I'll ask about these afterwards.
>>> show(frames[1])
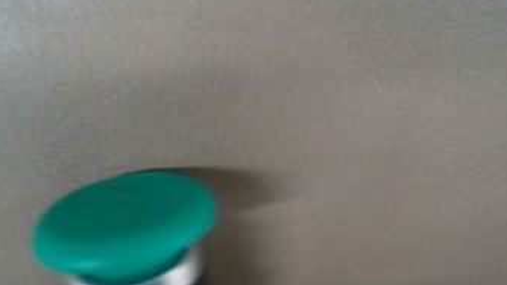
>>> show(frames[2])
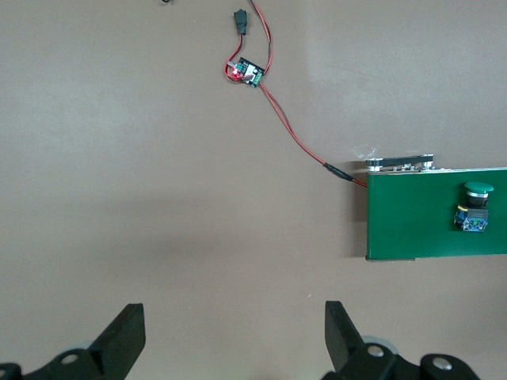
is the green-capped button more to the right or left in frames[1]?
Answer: Left
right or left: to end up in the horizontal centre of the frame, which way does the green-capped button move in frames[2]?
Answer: Left
